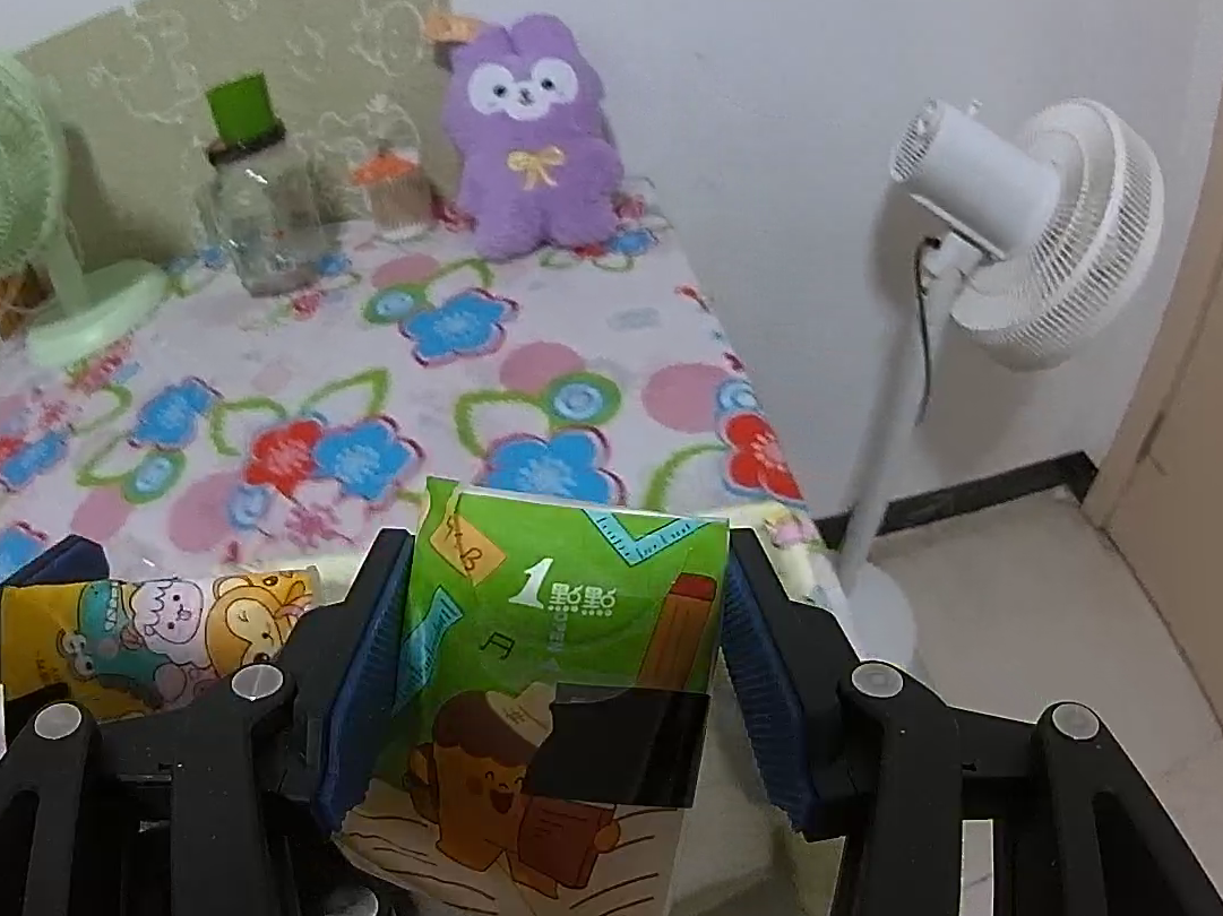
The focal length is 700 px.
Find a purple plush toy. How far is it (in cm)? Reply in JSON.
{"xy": [524, 103], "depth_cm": 53.5}
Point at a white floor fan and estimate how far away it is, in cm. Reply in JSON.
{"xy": [1052, 215], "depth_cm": 51.7}
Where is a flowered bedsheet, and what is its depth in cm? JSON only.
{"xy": [241, 430], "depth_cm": 42.4}
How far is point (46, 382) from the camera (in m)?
0.505
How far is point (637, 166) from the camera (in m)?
0.685
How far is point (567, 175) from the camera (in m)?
0.538
